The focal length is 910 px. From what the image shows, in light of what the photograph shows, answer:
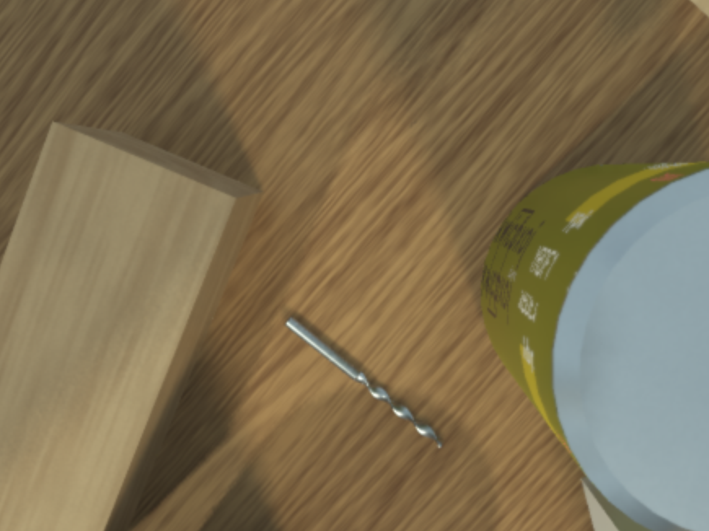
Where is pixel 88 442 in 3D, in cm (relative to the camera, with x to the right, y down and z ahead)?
(-6.4, 4.3, 21.7)

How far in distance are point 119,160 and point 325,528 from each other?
0.137m

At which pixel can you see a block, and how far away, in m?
(74,373), 0.215 m

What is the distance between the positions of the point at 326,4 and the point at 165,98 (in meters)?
0.055

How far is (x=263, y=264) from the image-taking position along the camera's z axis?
27.4cm

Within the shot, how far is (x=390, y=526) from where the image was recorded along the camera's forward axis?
0.282m

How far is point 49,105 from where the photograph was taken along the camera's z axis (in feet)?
0.884

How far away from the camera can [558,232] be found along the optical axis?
199 mm

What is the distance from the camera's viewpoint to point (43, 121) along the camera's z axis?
0.270m

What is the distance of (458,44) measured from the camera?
267 millimetres

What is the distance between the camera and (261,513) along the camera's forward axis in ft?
0.926

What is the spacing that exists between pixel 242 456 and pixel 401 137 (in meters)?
0.109

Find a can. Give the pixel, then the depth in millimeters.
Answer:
(693, 341), 164 millimeters

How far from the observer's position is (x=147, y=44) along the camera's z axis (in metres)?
0.268

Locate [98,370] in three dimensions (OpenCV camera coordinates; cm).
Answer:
(-6.1, 2.5, 21.5)
